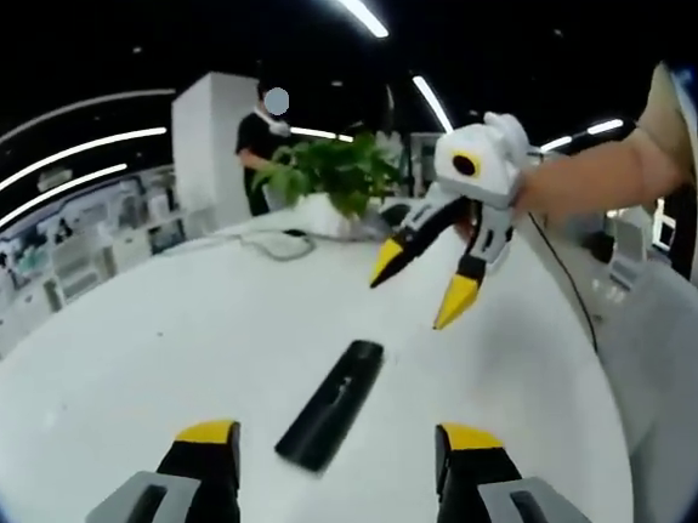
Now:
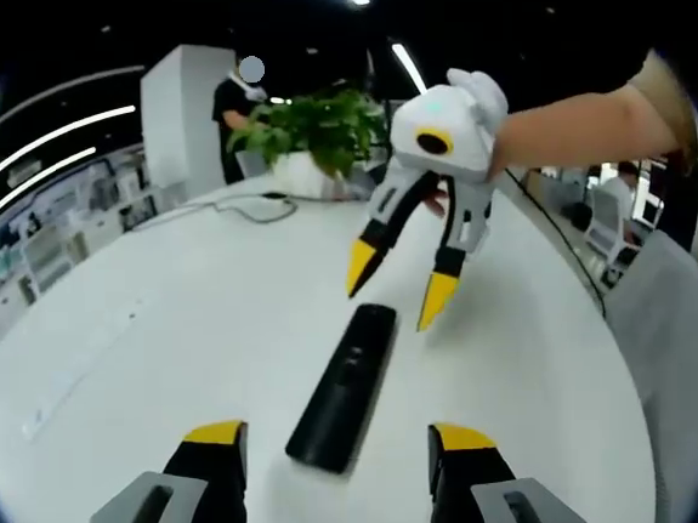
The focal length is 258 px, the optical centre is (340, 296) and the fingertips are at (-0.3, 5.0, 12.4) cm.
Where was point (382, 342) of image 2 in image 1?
[368, 373]
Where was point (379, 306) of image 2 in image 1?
[371, 343]
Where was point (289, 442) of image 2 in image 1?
[280, 444]
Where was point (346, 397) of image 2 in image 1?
[330, 414]
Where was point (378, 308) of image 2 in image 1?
[369, 346]
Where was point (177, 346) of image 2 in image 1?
[192, 364]
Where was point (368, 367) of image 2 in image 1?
[351, 393]
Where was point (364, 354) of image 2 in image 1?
[351, 383]
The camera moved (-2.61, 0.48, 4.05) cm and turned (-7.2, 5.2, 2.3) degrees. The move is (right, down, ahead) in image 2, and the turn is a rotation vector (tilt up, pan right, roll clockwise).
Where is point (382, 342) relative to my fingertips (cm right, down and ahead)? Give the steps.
Same point in image 1: (368, 373)
Lens distortion: small
Without the rotation = (368, 373) rotated by (7.2, -5.2, -2.3) degrees = (346, 338)
Disparity in x = 346 - 382 = -36 px
Pixels from centre = 346 - 340 = 6 px
Depth = (focal length * move right - pixels from centre * move ahead) / disparity = (258 * (-2.61) - 6 * 4.05) / (-36) = (-673.38 - 24.3) / (-36) = -697.68 / (-36) = 19.4 cm
Right of the camera = (x - centre x) * depth / focal length = (382 - 340) * 19.4 / 258 = 3.2 cm
Down from the camera = (y - centre y) * depth / focal length = (342 - 296) * 19.4 / 258 = 3.5 cm
From the fingertips = (right, down, depth) - fingertips = (3.2, 3.5, 19.4) - (-0.3, 5.0, 12.4) = (3.5, -1.5, 7.0) cm
Between the fingers? no
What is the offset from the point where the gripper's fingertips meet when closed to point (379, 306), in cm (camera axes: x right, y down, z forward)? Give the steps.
Same point in image 1: (371, 343)
Lens distortion: small
Without the rotation = (371, 343) rotated by (7.2, -5.2, -2.3) degrees = (348, 309)
Disparity in x = 348 - 379 = -31 px
Pixels from centre = 348 - 340 = 8 px
Depth = (focal length * move right - pixels from centre * move ahead) / disparity = (258 * (-2.61) - 8 * 4.05) / (-31) = (-673.38 - 32.4) / (-31) = -705.78 / (-31) = 22.8 cm
Right of the camera = (x - centre x) * depth / focal length = (379 - 340) * 22.8 / 258 = 3.4 cm
Down from the camera = (y - centre y) * depth / focal length = (306 - 296) * 22.8 / 258 = 0.9 cm
From the fingertips = (right, down, depth) - fingertips = (3.4, 0.9, 22.8) - (-0.3, 5.0, 12.4) = (3.7, -4.1, 10.4) cm
Between the fingers? no
